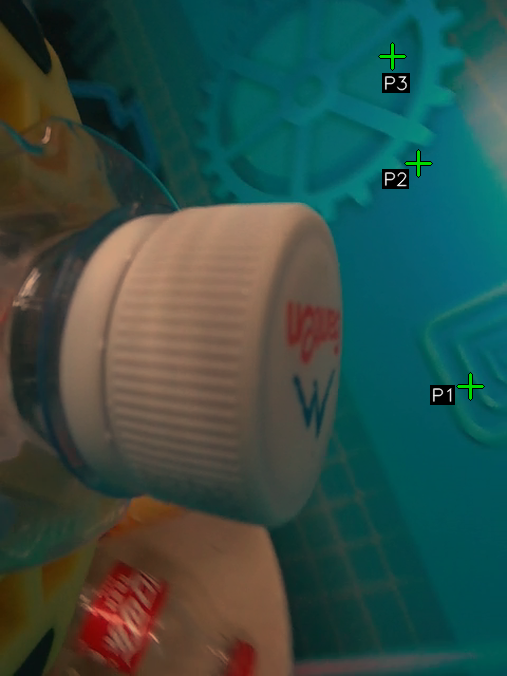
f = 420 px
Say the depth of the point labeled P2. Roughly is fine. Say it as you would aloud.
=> Three hundred seventy-two millimetres.
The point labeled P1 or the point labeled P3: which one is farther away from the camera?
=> The point labeled P3.
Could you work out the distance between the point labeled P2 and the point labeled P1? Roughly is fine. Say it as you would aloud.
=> Two hundred three millimetres.
